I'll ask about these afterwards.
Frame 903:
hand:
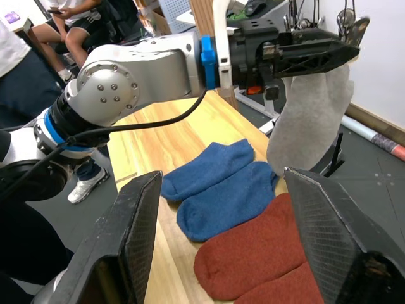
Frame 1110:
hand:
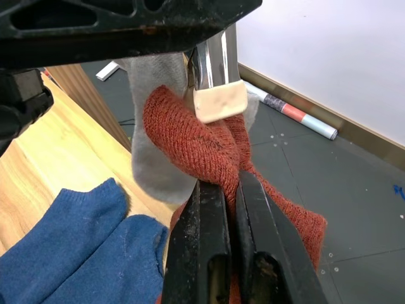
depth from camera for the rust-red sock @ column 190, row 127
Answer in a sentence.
The z-distance from the camera to the rust-red sock @ column 190, row 127 is 9.0 cm.

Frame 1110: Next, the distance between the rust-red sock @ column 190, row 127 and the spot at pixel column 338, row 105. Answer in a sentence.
The segment joining the rust-red sock @ column 190, row 127 and the spot at pixel column 338, row 105 has a length of 99.5 cm.

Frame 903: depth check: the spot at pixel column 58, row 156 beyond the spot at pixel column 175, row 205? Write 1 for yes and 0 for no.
0

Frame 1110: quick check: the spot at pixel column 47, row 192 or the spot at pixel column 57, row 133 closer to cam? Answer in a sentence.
Of the spot at pixel column 47, row 192 and the spot at pixel column 57, row 133, the camera is closer to the spot at pixel column 47, row 192.

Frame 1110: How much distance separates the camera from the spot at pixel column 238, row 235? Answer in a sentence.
Looking through the camera, the spot at pixel column 238, row 235 is about 7.1 cm away.

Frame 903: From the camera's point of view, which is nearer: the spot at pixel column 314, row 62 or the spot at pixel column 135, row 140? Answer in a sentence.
Of the spot at pixel column 314, row 62 and the spot at pixel column 135, row 140, the camera is closer to the spot at pixel column 314, row 62.

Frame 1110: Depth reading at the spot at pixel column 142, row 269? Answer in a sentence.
Along the camera's viewing axis, the spot at pixel column 142, row 269 is 23.6 cm out.

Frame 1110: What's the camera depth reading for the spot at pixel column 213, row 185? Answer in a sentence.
The camera depth at the spot at pixel column 213, row 185 is 8.0 cm.

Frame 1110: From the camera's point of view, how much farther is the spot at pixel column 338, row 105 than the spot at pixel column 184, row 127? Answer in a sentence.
The distance from the camera to the spot at pixel column 338, row 105 exceeds that to the spot at pixel column 184, row 127 by 83.9 cm.

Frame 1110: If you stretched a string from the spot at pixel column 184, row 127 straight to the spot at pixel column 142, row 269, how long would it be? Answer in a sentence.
The distance separating the spot at pixel column 184, row 127 and the spot at pixel column 142, row 269 is roughly 19.6 cm.

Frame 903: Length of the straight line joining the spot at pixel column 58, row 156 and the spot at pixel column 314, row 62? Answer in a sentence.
Measured point to point, the spot at pixel column 58, row 156 and the spot at pixel column 314, row 62 are 26.9 cm apart.

